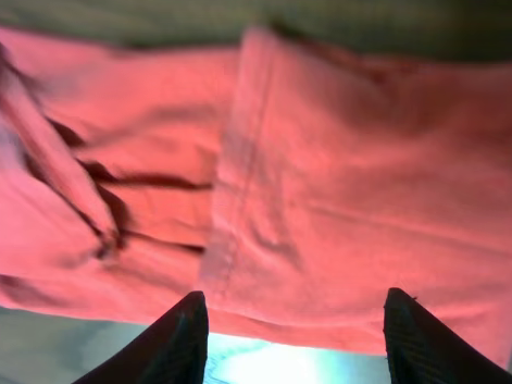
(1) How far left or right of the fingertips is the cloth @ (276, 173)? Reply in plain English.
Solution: 1.1cm to the left, roughly.
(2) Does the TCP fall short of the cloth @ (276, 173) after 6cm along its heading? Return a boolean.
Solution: True
